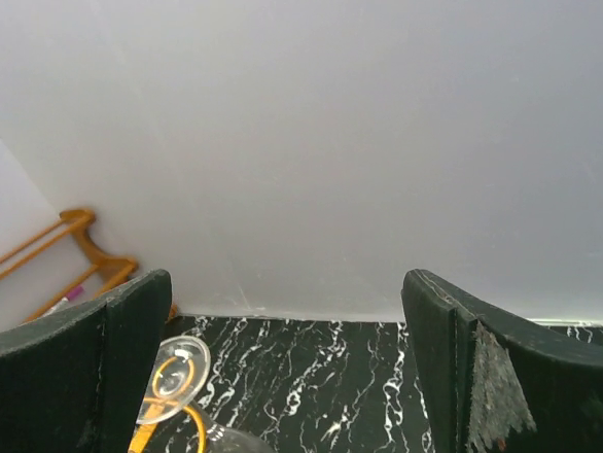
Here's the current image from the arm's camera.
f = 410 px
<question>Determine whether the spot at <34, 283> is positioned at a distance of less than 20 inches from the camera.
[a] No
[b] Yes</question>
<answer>[a]</answer>
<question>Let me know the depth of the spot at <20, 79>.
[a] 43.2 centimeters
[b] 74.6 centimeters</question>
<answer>[b]</answer>
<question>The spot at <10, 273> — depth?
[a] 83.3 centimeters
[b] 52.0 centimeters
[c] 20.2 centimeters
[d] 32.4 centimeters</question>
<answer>[a]</answer>
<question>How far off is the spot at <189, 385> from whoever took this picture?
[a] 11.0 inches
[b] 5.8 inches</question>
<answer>[a]</answer>
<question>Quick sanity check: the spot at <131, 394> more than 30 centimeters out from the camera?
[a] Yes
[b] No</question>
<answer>[b]</answer>
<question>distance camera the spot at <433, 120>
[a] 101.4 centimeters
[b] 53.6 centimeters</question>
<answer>[b]</answer>
